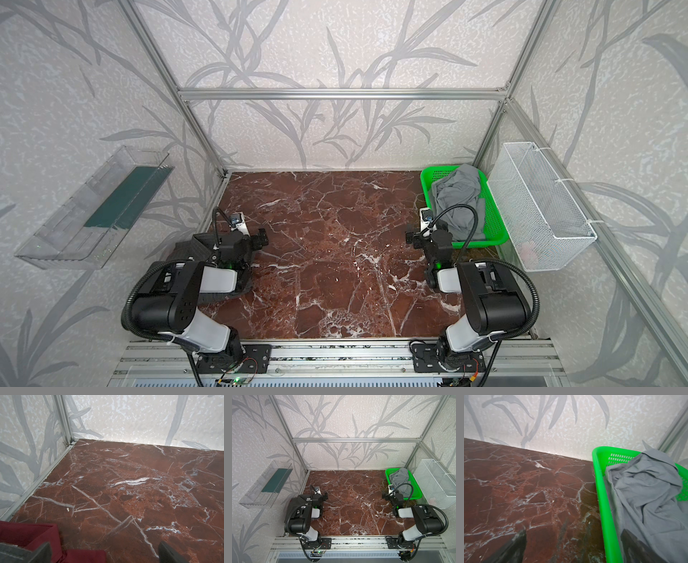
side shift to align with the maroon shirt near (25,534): 11 centimetres left
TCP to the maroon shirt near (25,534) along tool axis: 5 centimetres
